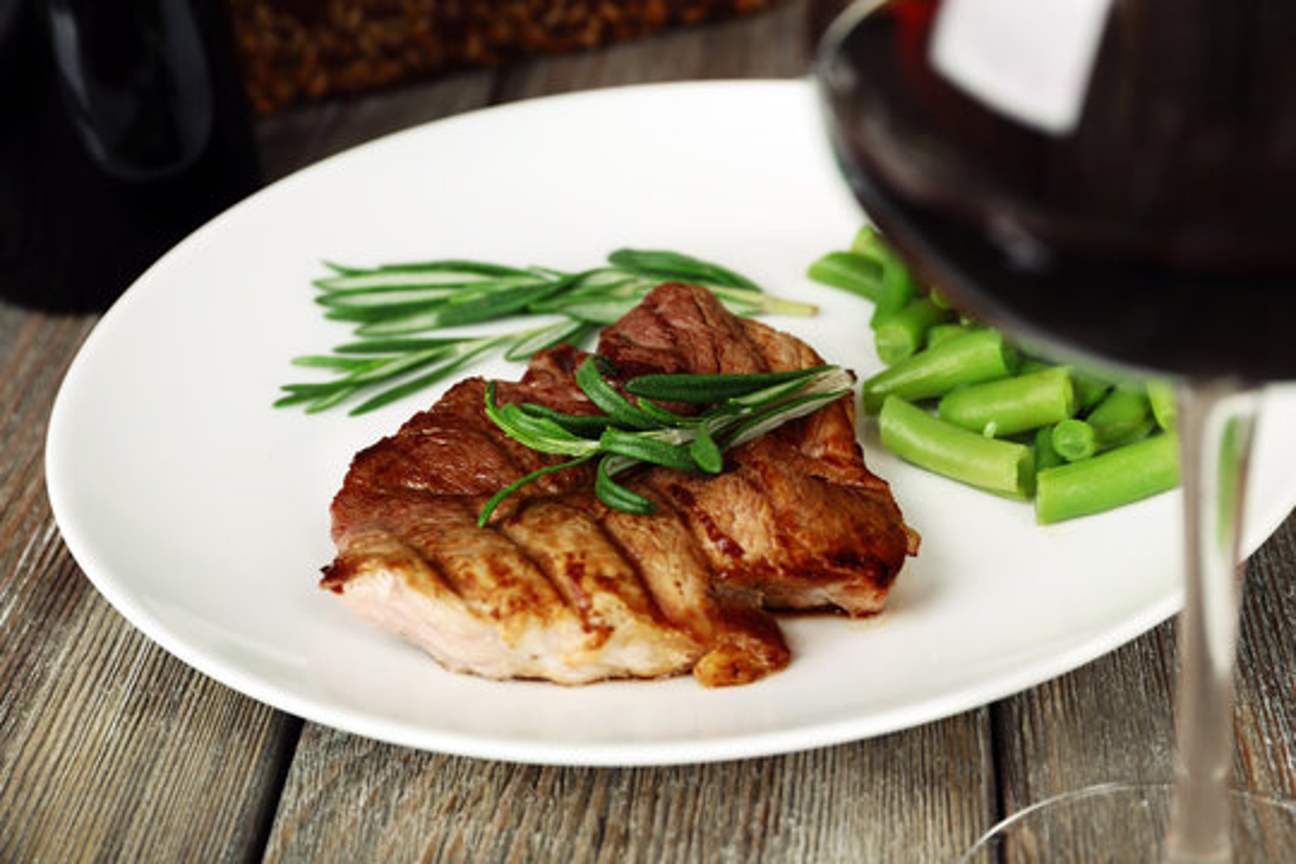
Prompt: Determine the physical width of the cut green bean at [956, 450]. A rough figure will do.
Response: 1 cm wide.

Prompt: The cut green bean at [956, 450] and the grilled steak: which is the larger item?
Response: The grilled steak, at its longest.

